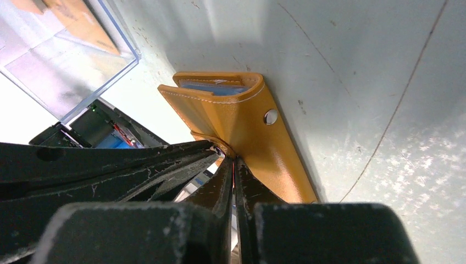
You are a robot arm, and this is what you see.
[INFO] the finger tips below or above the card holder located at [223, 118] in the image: below
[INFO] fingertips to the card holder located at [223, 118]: 0.048 m
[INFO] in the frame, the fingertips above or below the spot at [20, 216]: above
